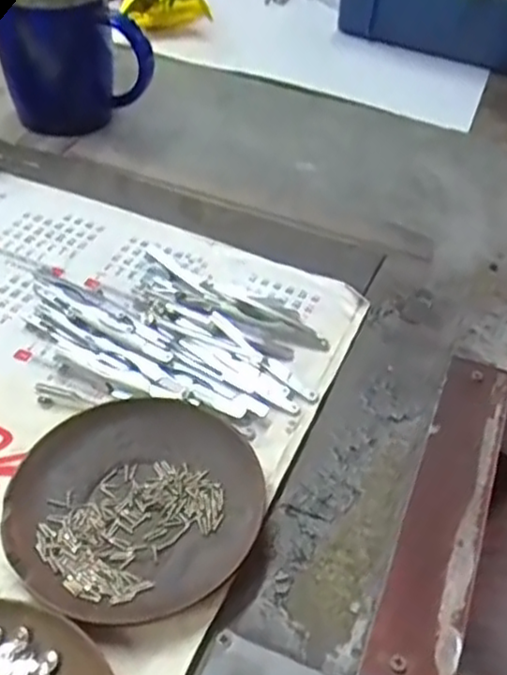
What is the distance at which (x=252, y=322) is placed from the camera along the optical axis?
1.378ft

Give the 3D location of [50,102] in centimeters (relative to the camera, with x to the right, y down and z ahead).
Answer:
(-16.6, -19.2, 57.3)

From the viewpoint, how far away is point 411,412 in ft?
1.268

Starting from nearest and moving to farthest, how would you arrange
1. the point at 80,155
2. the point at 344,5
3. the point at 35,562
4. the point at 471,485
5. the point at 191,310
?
the point at 35,562, the point at 471,485, the point at 191,310, the point at 80,155, the point at 344,5

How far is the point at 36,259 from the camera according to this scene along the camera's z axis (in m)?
0.471

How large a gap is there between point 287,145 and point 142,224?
0.587ft

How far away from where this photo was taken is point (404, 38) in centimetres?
77.6

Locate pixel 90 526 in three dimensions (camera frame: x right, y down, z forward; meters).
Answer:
(-0.075, 0.087, 0.322)

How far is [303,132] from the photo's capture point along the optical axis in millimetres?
628

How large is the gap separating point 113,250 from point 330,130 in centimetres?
25.0

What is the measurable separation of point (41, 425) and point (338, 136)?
15.12 inches

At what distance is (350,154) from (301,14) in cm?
35.9

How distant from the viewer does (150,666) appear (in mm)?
285

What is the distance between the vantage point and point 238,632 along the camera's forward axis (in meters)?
0.297

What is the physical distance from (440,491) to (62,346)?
227mm

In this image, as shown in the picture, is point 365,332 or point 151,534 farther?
point 365,332

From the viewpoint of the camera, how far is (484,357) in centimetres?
42.2

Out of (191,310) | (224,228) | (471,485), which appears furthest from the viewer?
(224,228)

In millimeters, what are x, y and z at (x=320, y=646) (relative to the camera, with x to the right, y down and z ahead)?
(29, 132, 295)

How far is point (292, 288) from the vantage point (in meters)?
0.461

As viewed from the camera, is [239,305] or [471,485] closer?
[471,485]

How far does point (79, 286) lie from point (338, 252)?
0.184 m

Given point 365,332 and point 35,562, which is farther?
point 365,332
